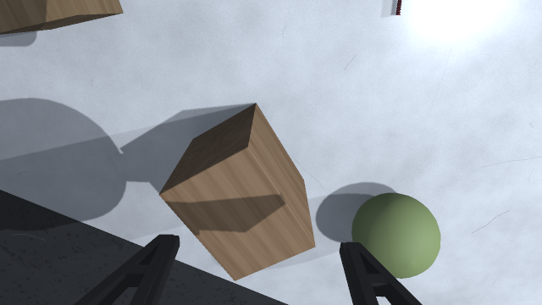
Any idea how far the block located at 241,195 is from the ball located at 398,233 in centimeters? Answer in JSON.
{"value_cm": 10.2}

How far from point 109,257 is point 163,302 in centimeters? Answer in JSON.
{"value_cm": 6.8}

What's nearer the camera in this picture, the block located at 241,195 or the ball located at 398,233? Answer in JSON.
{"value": "block"}

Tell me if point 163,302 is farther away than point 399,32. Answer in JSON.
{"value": true}

